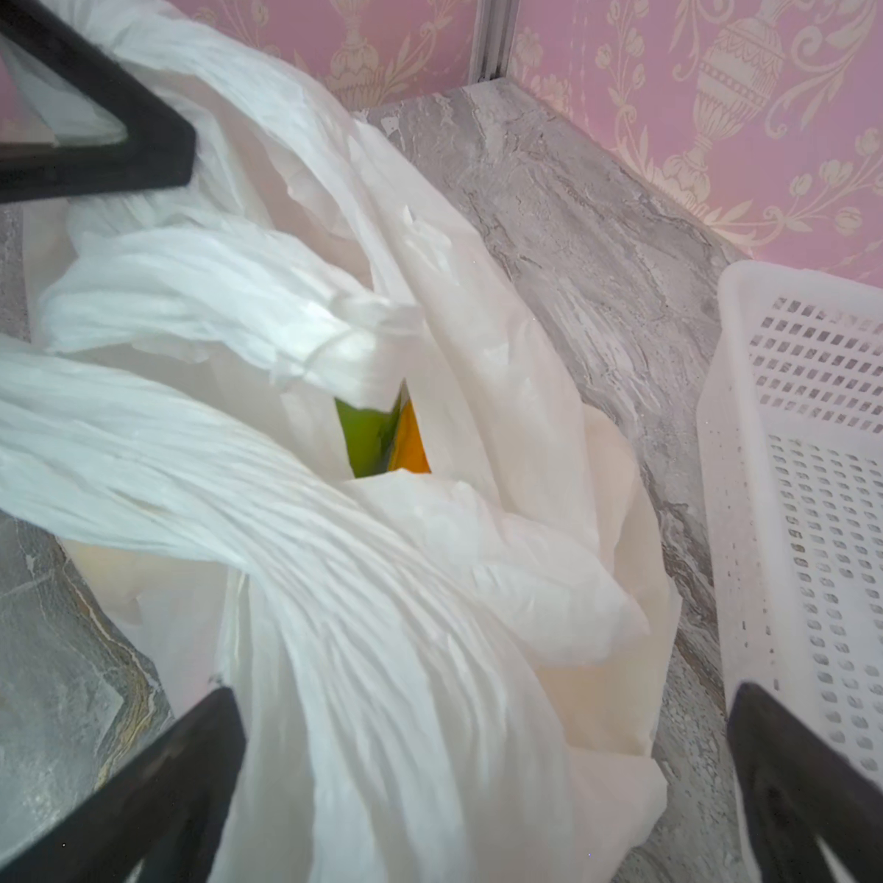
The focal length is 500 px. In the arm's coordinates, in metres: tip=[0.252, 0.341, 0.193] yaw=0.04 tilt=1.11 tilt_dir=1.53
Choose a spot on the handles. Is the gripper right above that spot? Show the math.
Handles: at (137, 451)
Where the gripper would land: (415, 778)
Gap right in the picture ≈ -0.083 m
Gap up in the picture ≈ 0.053 m
Picture right, in the arm's axes = (cos(yaw), sin(yaw)) = (cos(0.04), sin(0.04)) = (0.999, 0.040)
Picture up, in the arm's axes = (-sin(yaw), cos(yaw)) = (-0.040, 0.999)
Move = gap right × picture right + gap up × picture up = -0.083 × (0.999, 0.040) + 0.053 × (-0.040, 0.999) = (-0.085, 0.050) m
New position = tip + move = (0.252, 0.341) + (-0.085, 0.050) = (0.167, 0.391) m
Length of the move = √((-0.085)² + 0.050²) = 0.099 m
Lined up (within 0.02 m)? 0.099 ≥ 0.02, so no
